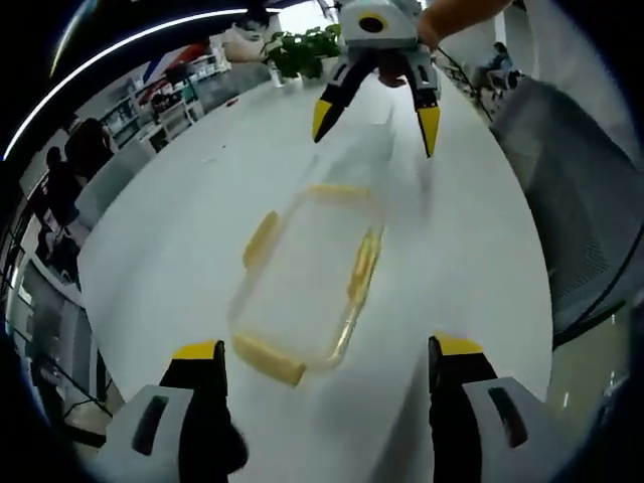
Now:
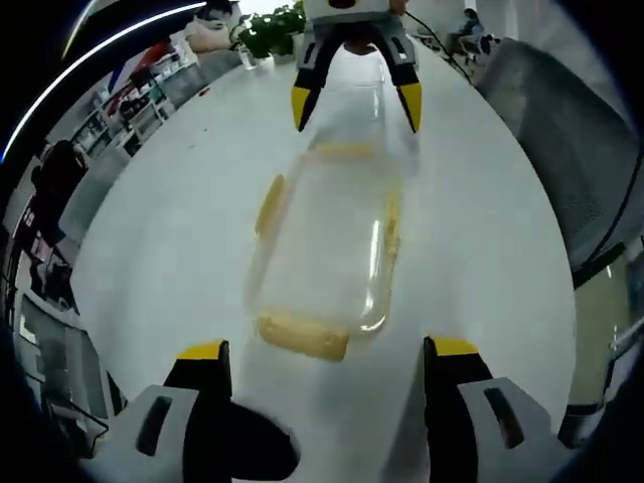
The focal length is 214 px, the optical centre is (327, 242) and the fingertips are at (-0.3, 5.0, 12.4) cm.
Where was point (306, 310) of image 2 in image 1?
[275, 337]
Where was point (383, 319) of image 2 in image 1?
[336, 357]
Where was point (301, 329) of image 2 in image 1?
[266, 353]
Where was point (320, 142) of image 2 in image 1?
[329, 175]
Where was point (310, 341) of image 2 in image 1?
[272, 365]
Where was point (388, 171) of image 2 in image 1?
[378, 217]
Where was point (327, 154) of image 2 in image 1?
[324, 194]
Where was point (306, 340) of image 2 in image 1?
[269, 363]
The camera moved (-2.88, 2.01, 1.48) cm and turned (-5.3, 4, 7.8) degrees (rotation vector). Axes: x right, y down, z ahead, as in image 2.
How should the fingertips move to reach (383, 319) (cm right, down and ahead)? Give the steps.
In image 1: (336, 357)
Lens distortion: small
Corrected for the turn = (336, 357) rotated by (5.3, -4, -7.8) degrees = (335, 331)
Shift in x = 335 - 383 = -48 px
Pixels from centre = 335 - 327 = 8 px
Depth = (focal length · move right - pixels from centre · move ahead) / shift = (214 · (-2.88) - 8 · 1.48) / (-48) = (-616.32 - 11.84) / (-48) = -628.16 / (-48) = 13.1 cm
Right of the camera ≈ 3.7 cm
Down from the camera ≈ 5.0 cm
From the fingertips = (right, down, depth) - fingertips = (3.7, 5.0, 13.1) - (-0.3, 5.0, 12.4) = (4.0, 0.0, 0.7) cm
If I closed now, would that point be between the fingertips? maybe
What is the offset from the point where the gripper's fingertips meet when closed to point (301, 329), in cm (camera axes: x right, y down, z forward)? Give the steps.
In image 1: (266, 353)
Lens distortion: too large to triangulate
Depth ≈ 13.3 cm
Right of the camera ≈ -1.7 cm
Down from the camera ≈ 5.7 cm
From the fingertips = (right, down, depth) - fingertips = (-1.7, 5.7, 13.3) - (-0.3, 5.0, 12.4) = (-1.4, 0.7, 0.9) cm
If I closed now, would that point be between the fingertips? maybe
